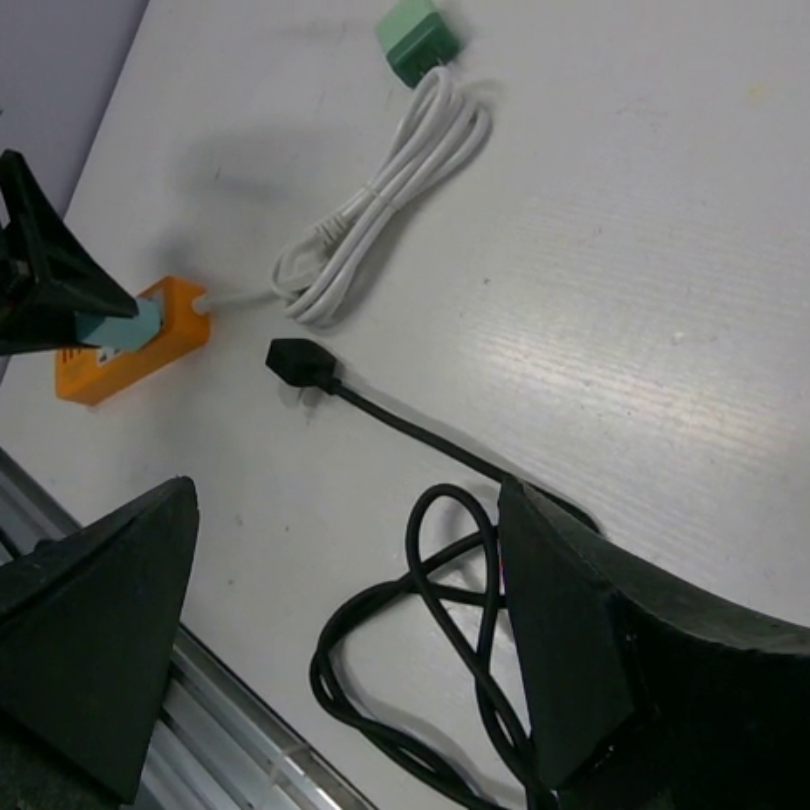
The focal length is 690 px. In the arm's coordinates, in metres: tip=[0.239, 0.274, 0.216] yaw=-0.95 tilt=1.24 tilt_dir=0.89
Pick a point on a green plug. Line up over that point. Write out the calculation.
Green plug: pixel (418, 41)
Going straight down, the gripper lands at: (634, 551)
Gap right in the image ≈ -0.090 m
Gap up in the image ≈ 0.306 m
Image right, in the arm's axes = (cos(yaw), sin(yaw)) = (cos(-0.95), sin(-0.95)) = (0.582, -0.813)
Image up, in the arm's axes = (-sin(yaw), cos(yaw)) = (0.813, 0.582)
Move = gap right × image right + gap up × image up = -0.090 × (0.582, -0.813) + 0.306 × (0.813, 0.582) = (0.196, 0.251) m
New position = tip + move = (0.239, 0.274) + (0.196, 0.251) = (0.435, 0.525) m
Length of the move = √(0.196² + 0.251²) = 0.318 m
Already lined up (within 0.02 m)? 0.318 ≥ 0.02, so no
